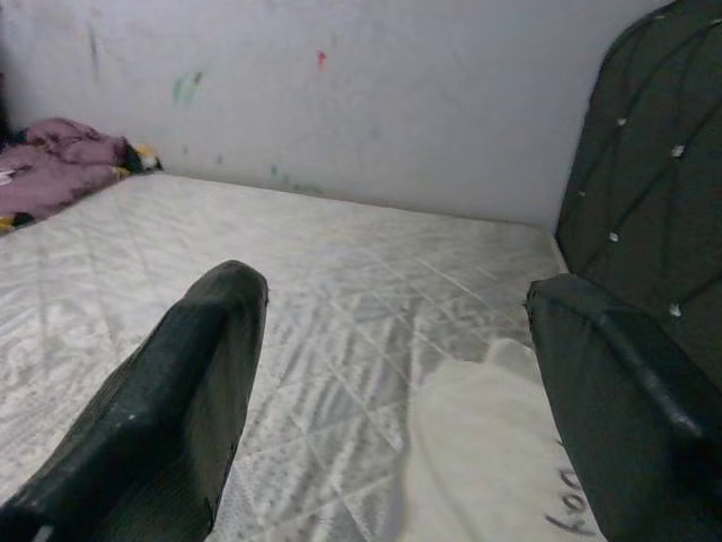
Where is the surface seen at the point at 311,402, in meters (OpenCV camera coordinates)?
(-0.073, 0.196, 0.664)

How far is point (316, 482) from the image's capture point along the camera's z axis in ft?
1.813

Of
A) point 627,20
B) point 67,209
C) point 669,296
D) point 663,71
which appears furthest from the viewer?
point 67,209

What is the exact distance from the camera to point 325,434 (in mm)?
617

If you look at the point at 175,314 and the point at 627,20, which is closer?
the point at 175,314

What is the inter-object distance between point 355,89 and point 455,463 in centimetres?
107.0

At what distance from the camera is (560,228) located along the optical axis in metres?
1.197

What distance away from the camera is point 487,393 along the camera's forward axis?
50.5 centimetres

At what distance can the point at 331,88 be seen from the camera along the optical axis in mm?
1279

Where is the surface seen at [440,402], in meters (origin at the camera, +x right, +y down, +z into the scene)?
(0.092, 0.160, 0.541)

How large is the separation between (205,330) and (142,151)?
5.270 feet

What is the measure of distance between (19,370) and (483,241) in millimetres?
979

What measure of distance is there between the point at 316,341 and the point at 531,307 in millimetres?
701

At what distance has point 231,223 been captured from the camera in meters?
1.190

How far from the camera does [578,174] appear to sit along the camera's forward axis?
1108 mm

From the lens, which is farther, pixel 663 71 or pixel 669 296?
pixel 663 71

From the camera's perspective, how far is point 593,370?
0.243ft

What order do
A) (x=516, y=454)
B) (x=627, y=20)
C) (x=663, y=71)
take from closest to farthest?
(x=516, y=454) < (x=663, y=71) < (x=627, y=20)

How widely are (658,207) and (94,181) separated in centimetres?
138.4

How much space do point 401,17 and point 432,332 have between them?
0.817 meters

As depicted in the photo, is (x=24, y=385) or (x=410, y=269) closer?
(x=24, y=385)

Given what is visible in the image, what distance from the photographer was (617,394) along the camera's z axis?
2.68 inches

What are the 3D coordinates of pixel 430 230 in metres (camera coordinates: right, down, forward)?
(0.180, -0.095, 1.214)
